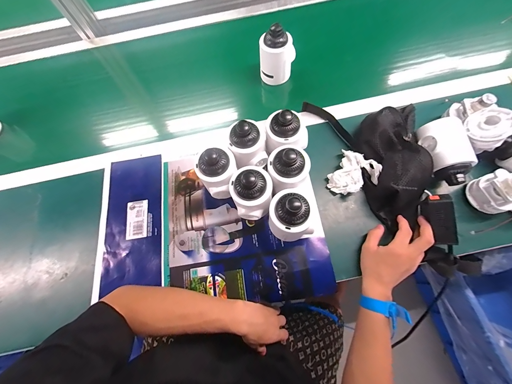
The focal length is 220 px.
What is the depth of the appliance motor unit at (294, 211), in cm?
38.9
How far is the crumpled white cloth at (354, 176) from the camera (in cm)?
44.9
